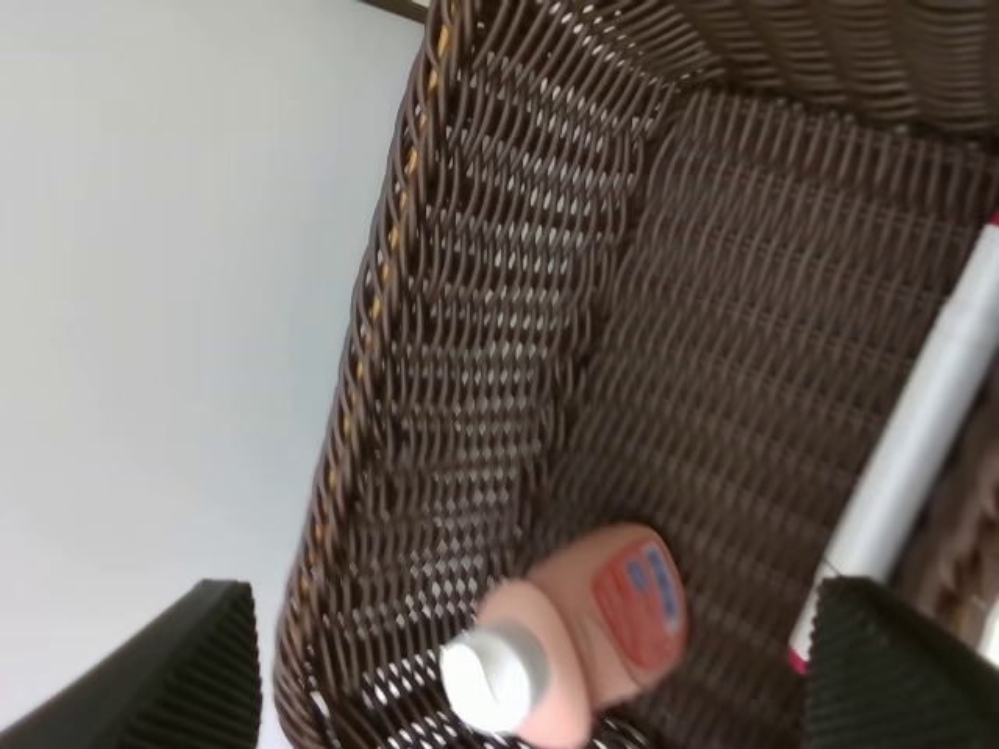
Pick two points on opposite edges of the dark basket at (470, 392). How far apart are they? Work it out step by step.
Real size ≈ 17.3 cm
Edges: (352, 307), (880, 427)
Size in the image = √((880 − 352)² + (427 − 307)²) = 541 px
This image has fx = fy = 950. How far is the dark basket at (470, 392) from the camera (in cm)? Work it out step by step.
Distance from the camera = focal length × real size / size in the image = 950 × 17.3 / 541 = 30.4 cm
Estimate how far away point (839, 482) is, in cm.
31.3
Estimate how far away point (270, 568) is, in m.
0.43
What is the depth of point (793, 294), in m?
0.31
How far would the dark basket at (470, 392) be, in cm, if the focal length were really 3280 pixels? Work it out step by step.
Distance from the camera = focal length × real size / size in the image = 3280 × 17.3 / 541 = 104.9 cm
